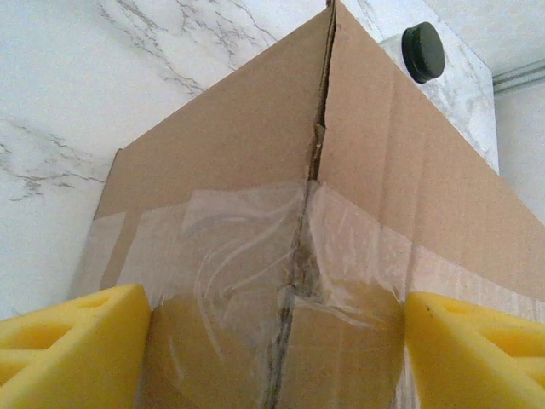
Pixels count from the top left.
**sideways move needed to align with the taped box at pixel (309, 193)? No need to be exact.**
It comes to 7 mm to the right.

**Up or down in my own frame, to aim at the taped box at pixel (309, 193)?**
It has to go up to point at the taped box at pixel (309, 193).

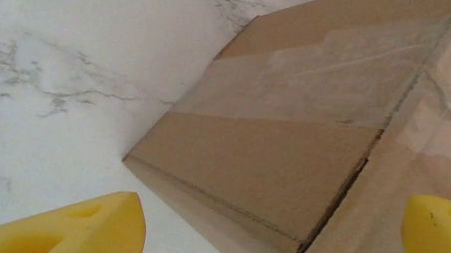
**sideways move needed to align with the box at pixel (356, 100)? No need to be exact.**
It comes to 26 mm to the right.

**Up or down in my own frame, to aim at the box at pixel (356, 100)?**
It has to go up to point at the box at pixel (356, 100).

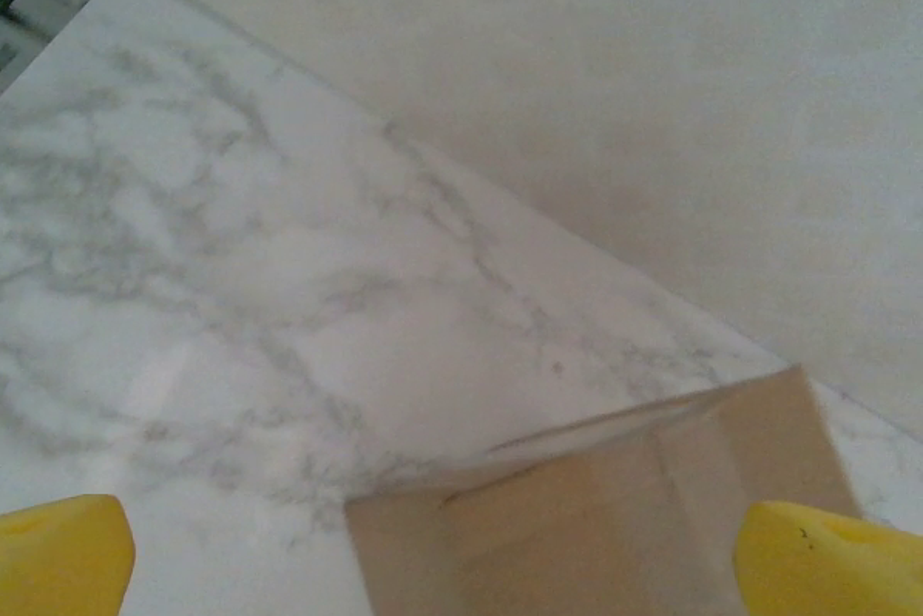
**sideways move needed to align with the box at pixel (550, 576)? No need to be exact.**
It comes to 30 mm to the right.

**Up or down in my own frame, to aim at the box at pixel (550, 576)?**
It has to go down to point at the box at pixel (550, 576).

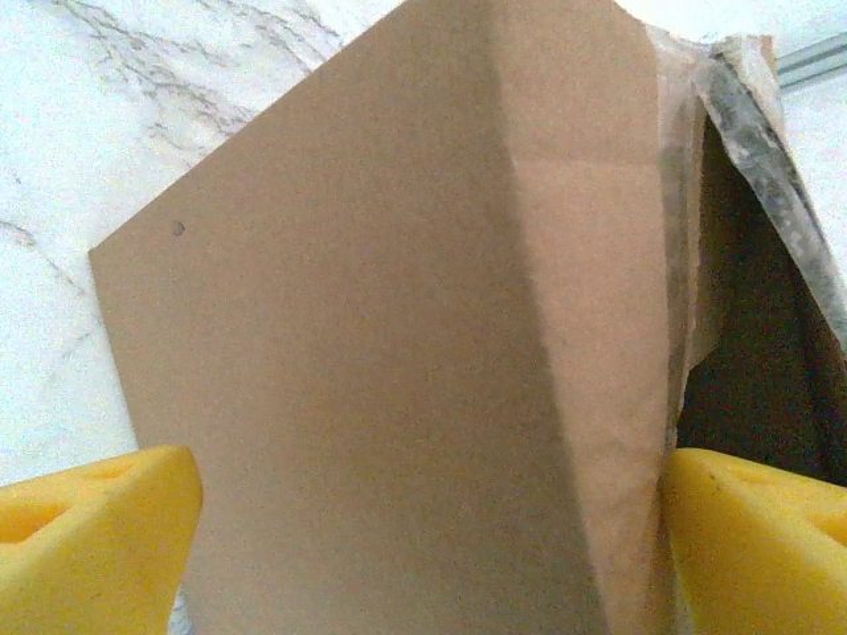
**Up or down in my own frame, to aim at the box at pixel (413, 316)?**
It has to go up to point at the box at pixel (413, 316).

